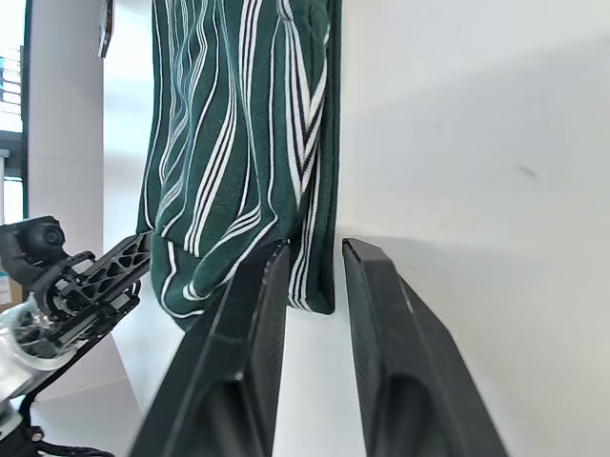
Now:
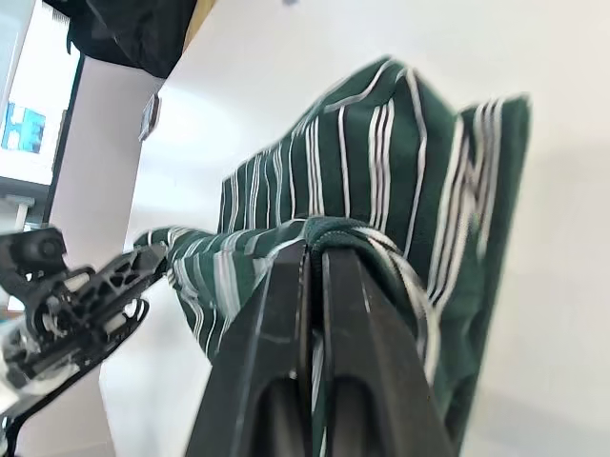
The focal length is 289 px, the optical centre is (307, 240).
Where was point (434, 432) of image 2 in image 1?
on the gripper
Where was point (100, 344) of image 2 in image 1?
moved
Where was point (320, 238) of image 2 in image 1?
moved
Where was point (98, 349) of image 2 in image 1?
moved
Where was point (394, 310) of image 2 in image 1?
on the gripper
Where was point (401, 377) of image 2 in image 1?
on the gripper
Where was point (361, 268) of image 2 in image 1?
on the gripper
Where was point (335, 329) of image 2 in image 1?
on the gripper
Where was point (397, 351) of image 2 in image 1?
on the gripper
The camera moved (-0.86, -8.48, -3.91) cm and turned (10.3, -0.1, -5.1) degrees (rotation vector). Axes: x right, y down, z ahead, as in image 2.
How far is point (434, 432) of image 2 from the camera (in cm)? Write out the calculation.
Same point in image 1: it moves with the camera, so can't triangulate
Estimated depth ≈ 4.7 cm
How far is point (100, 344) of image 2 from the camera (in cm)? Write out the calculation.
Same point in image 1: it moved, so can't triangulate
Estimated depth ≈ 19.8 cm
